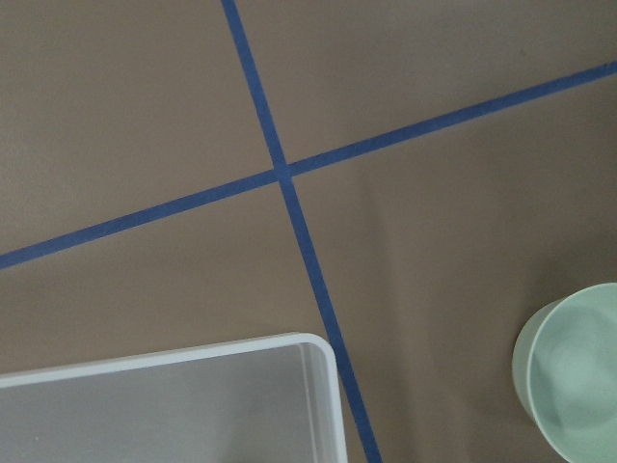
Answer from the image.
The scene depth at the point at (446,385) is 0.32 m.
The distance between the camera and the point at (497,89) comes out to 0.34 m.
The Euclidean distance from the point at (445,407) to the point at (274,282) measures 0.15 m.
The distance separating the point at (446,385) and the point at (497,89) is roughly 0.22 m.
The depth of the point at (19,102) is 0.33 m.
